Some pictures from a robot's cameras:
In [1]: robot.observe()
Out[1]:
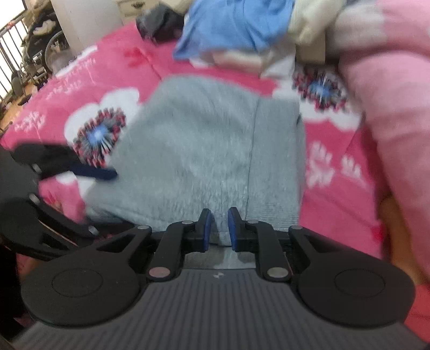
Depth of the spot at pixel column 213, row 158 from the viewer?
Around 181 mm
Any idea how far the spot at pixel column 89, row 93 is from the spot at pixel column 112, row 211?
Around 400 mm
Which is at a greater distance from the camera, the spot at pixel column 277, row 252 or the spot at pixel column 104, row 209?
The spot at pixel column 104, row 209
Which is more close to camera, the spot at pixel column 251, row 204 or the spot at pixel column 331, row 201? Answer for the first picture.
The spot at pixel column 251, row 204
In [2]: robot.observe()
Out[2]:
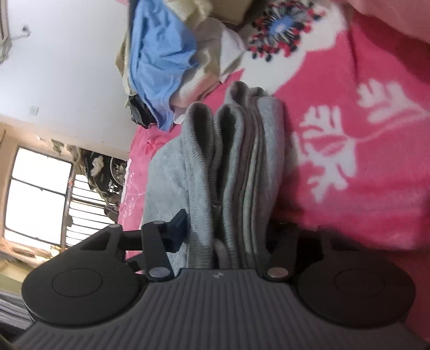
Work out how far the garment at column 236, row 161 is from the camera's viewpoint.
Around 111 mm
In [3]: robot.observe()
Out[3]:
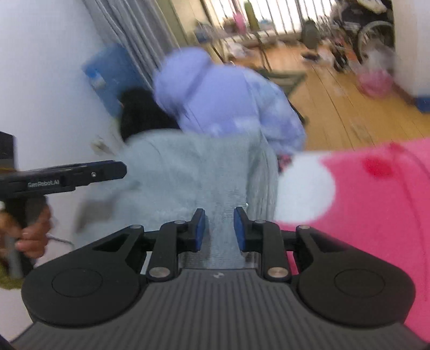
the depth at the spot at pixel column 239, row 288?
Around 49 mm
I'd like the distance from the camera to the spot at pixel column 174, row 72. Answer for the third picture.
Around 597 mm
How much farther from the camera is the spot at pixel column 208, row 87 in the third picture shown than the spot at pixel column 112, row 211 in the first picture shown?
431 mm
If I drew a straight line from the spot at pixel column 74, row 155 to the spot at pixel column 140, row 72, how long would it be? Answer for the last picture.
Around 672 mm
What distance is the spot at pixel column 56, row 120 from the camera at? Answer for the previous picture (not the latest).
Around 1288 mm
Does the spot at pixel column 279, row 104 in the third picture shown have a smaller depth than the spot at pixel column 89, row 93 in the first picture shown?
No
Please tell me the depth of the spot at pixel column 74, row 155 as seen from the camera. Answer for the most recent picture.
Around 869 mm
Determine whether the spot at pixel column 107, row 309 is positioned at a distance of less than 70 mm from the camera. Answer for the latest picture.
Yes
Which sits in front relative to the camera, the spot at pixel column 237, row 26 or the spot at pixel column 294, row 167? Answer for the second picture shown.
The spot at pixel column 294, row 167
